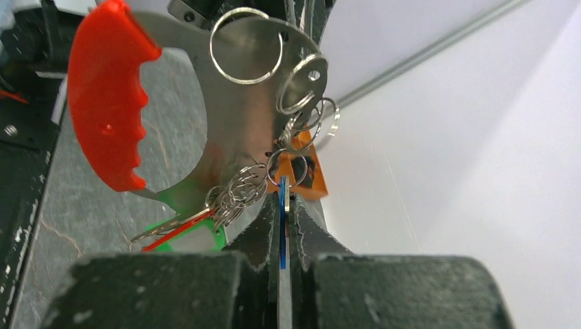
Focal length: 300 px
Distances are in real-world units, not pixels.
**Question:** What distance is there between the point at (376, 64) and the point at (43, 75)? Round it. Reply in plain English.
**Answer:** As the crow flies, the point at (376, 64) to the point at (43, 75) is 81 centimetres.

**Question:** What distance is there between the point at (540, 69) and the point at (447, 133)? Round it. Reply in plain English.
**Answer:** As the crow flies, the point at (540, 69) to the point at (447, 133) is 24 centimetres.

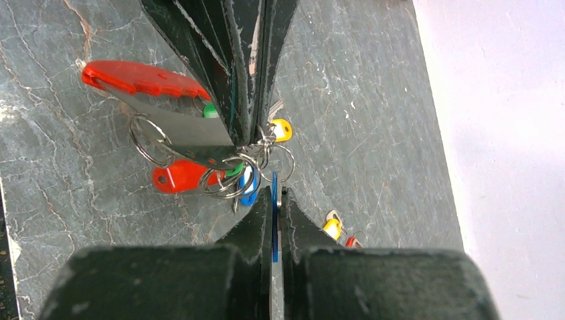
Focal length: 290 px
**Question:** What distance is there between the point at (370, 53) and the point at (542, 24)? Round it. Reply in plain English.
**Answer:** As the crow flies, the point at (370, 53) to the point at (542, 24) is 35 centimetres.

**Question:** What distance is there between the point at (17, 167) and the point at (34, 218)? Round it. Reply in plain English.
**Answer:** As the crow flies, the point at (17, 167) to the point at (34, 218) is 3 centimetres.

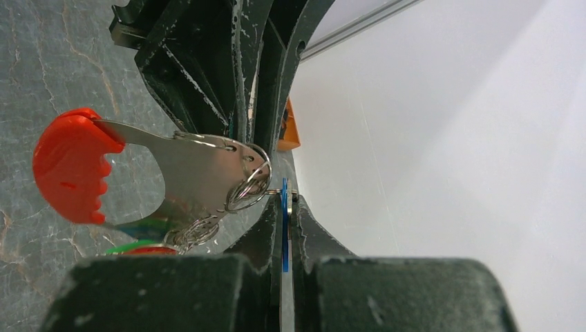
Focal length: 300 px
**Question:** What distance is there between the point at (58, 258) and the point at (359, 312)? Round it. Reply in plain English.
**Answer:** As the crow flies, the point at (58, 258) to the point at (359, 312) is 44 centimetres.

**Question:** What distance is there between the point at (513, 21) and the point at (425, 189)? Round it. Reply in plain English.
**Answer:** As the crow flies, the point at (513, 21) to the point at (425, 189) is 44 centimetres.

